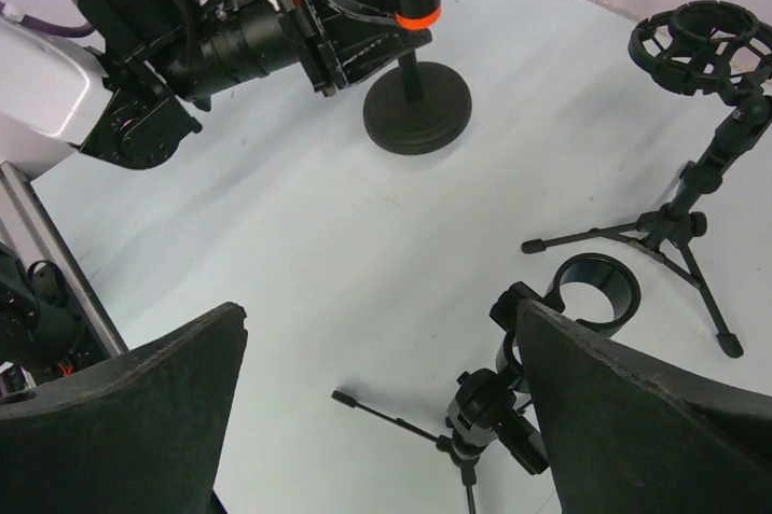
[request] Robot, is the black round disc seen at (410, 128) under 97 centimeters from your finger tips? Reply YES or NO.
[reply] YES.
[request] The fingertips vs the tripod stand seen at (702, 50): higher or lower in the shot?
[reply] Lower.
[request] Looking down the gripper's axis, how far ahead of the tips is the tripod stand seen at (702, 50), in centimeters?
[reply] Roughly 22.3 centimeters.
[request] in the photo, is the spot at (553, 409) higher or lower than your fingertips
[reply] Lower.
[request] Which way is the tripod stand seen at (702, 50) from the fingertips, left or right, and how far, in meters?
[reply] 0.217 meters to the right.
